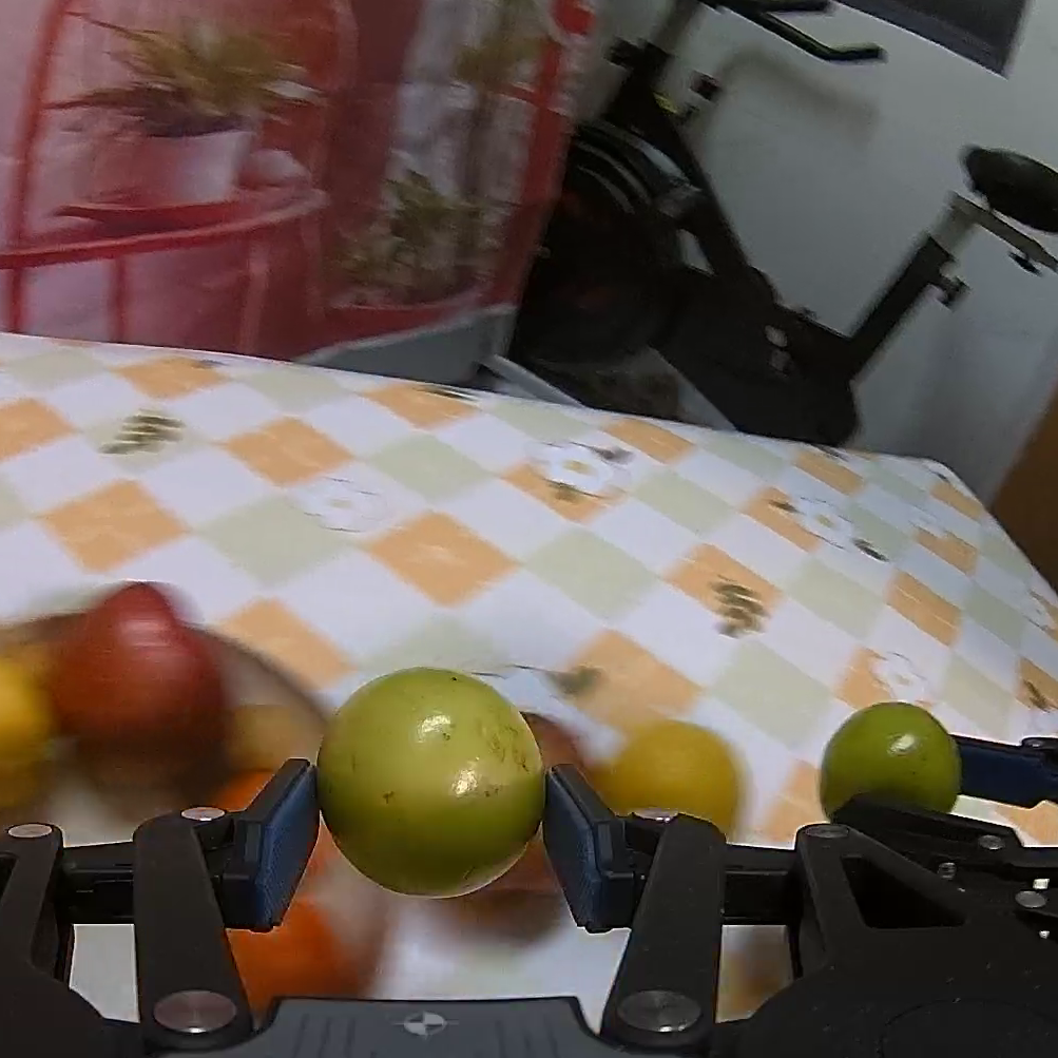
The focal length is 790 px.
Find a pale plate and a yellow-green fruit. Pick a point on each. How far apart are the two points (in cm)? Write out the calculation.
Pale plate: at (273, 672), depth ≈ 27.2 cm
Yellow-green fruit: at (430, 794), depth ≈ 13.0 cm
Gap in the image plane ≈ 5.5 cm
Depth gap = 27.2 - 13.0 = 14.2 cm
Straight-line distance = √(gap in the image plane² + depth gap²) = √(5.5² + 14.2²) = 15.2 cm
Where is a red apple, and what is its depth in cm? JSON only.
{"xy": [136, 666], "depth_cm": 22.3}
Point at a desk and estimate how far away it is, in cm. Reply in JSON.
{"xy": [443, 534], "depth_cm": 38.9}
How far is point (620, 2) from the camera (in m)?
1.072
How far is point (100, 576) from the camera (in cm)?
32.3
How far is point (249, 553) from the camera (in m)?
0.351
